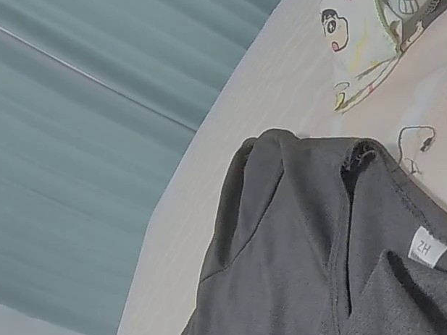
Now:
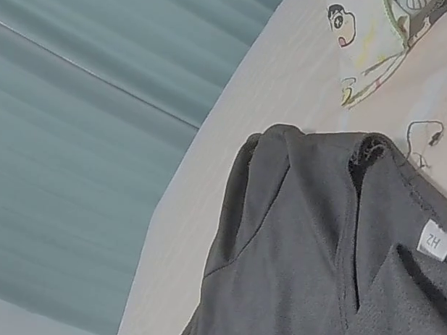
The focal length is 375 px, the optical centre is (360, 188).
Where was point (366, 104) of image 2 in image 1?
[359, 109]
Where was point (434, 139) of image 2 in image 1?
[425, 144]
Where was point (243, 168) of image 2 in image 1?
[238, 172]
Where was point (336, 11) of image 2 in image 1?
[329, 15]
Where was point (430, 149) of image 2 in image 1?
[422, 155]
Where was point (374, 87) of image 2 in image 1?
[367, 92]
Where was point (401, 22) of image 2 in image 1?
[394, 26]
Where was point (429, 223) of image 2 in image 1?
[420, 230]
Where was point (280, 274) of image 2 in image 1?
[275, 279]
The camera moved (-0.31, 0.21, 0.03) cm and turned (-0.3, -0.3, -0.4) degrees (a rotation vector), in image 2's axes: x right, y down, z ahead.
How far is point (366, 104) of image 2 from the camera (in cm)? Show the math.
Same point in image 1: (359, 109)
Lens distortion: small
With the camera's turn undone = (359, 109) rotated by (0.3, 0.3, 0.4) degrees = (362, 107)
Shift in x = 362 - 366 = -4 px, too small to triangulate
Depth by eye ~ 26.7 cm
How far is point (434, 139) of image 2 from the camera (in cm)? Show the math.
Same point in image 1: (425, 144)
Lens distortion: small
With the camera's turn undone = (425, 144) rotated by (0.3, 0.3, 0.4) degrees = (427, 142)
Shift in x = 427 - 434 = -7 px, too small to triangulate
Depth by eye ~ 18.6 cm
